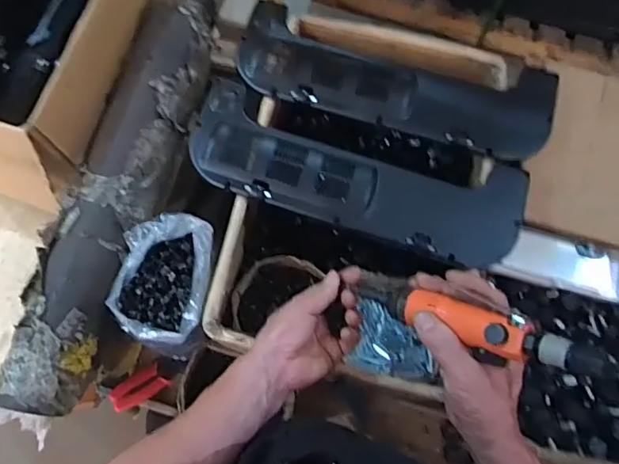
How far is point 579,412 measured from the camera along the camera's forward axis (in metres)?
0.796

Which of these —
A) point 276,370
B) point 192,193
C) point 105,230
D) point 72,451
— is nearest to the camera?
point 276,370

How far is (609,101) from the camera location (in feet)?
2.775

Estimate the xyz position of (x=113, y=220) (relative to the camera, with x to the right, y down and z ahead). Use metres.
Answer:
(-0.283, -0.017, 0.743)

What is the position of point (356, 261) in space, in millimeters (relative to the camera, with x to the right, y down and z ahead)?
(73, 47, 892)

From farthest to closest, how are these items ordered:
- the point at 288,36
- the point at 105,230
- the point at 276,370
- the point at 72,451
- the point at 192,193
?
the point at 72,451 > the point at 192,193 > the point at 288,36 > the point at 105,230 > the point at 276,370

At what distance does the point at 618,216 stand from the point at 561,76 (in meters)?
0.233

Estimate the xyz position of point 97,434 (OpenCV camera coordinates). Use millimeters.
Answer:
(-629, 594, 1551)

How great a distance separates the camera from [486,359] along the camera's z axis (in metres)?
0.514

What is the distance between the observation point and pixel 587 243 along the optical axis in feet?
2.828

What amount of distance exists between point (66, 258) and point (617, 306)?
2.669 feet

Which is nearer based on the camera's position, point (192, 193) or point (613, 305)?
point (613, 305)

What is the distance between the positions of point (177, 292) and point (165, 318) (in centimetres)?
3.9

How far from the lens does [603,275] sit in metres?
0.861

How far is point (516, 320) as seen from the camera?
1.627ft

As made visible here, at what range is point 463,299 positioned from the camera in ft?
1.800

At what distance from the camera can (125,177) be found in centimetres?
75.0

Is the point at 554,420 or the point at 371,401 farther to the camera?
the point at 371,401

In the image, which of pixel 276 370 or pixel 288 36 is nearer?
pixel 276 370

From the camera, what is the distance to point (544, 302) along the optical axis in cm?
84.9

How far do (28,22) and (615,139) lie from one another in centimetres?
101.3

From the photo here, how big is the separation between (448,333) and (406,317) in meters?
0.047

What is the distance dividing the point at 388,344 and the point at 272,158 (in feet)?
1.076
